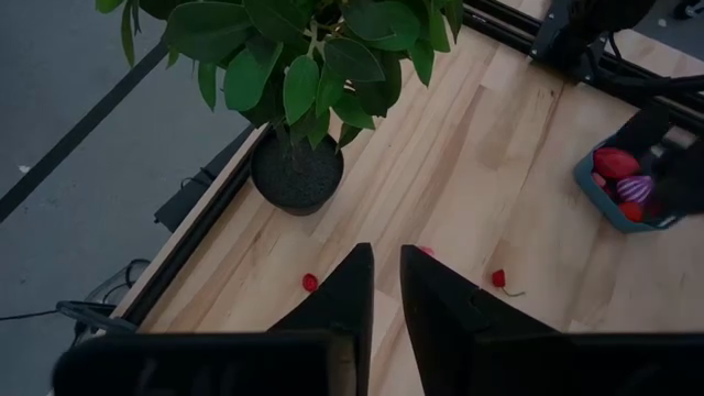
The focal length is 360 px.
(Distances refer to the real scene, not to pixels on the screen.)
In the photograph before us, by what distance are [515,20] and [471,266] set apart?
51.8cm

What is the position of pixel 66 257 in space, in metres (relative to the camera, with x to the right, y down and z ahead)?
(-1.032, 0.201, 1.261)

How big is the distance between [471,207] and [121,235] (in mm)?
1282

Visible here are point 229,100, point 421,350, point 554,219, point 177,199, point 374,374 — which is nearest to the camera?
point 421,350

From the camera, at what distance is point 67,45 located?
59.98 inches

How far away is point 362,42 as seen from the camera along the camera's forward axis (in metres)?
0.188

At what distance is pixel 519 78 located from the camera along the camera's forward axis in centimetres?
67.3

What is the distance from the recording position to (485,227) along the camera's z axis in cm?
55.8

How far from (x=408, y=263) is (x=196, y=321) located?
1.545 ft

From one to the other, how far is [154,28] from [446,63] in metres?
1.511

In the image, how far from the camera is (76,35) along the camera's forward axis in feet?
5.064

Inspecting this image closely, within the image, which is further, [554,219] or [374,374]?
[554,219]

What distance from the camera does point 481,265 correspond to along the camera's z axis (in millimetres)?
535

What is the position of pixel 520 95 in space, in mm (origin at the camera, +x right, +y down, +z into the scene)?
(308, -198, 657)

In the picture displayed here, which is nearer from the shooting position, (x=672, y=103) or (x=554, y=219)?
(x=554, y=219)

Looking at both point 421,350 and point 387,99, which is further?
point 387,99

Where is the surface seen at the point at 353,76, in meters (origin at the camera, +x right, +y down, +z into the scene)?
(-0.001, -0.064, 0.183)

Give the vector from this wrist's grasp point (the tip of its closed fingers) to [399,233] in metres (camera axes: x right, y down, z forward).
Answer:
(0.059, 0.030, 0.434)

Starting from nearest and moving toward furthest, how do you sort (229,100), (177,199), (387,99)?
(229,100) < (387,99) < (177,199)

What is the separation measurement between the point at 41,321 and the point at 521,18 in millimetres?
1672

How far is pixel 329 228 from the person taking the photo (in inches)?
21.21

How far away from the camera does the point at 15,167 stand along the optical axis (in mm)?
1341

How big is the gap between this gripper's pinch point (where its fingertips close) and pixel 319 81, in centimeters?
11.3

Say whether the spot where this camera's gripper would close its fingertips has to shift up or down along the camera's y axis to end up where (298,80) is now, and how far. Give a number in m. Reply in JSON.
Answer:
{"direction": "up", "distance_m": 0.079}

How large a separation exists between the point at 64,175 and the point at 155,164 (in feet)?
1.098

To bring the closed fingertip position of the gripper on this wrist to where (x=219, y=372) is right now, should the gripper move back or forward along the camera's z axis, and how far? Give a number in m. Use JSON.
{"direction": "back", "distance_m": 0.074}

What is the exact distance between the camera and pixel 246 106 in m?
0.190
